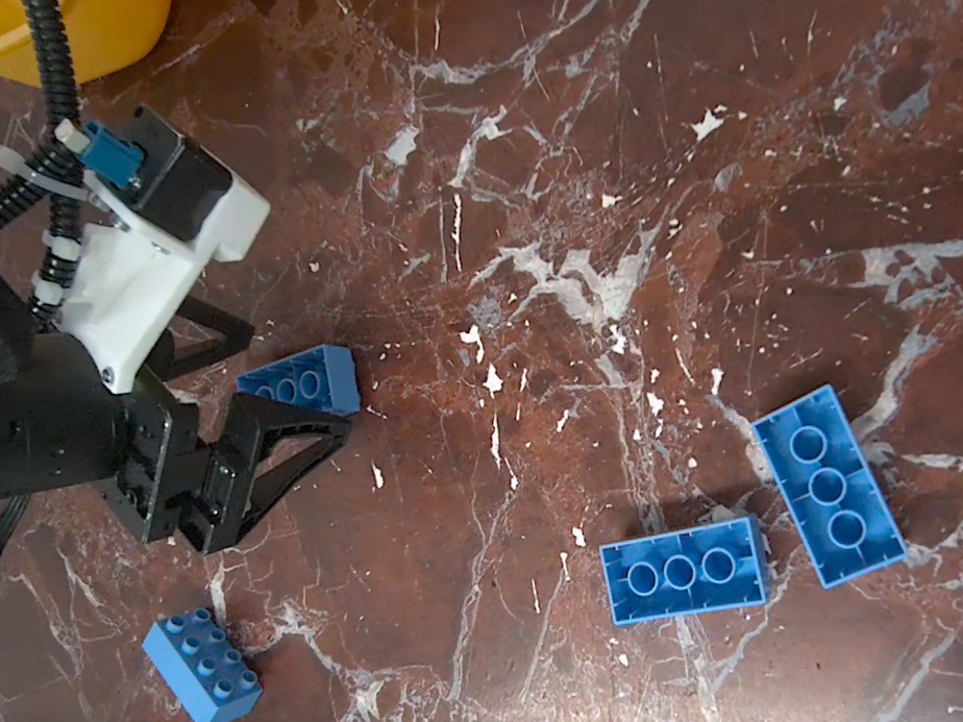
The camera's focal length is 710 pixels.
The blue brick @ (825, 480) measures 32 millimeters across.
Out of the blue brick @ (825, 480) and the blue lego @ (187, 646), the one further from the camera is the blue lego.
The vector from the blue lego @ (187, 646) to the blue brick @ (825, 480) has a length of 350 millimeters.
